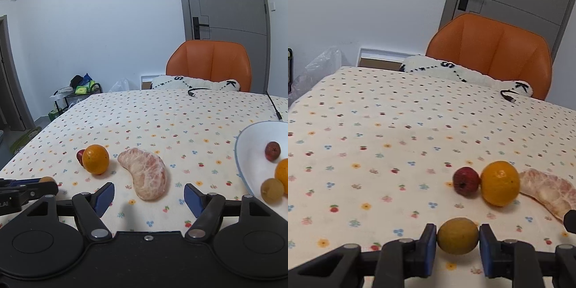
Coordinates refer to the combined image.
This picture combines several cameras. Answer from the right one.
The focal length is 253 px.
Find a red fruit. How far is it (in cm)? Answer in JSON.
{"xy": [465, 181], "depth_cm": 22.0}
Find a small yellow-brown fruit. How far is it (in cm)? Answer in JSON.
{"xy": [457, 235], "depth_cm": 14.8}
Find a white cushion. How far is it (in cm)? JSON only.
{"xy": [462, 72], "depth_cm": 84.5}
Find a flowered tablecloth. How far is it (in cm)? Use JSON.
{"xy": [367, 147], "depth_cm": 24.9}
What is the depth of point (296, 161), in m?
0.203
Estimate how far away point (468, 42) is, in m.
0.892
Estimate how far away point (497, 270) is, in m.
0.104
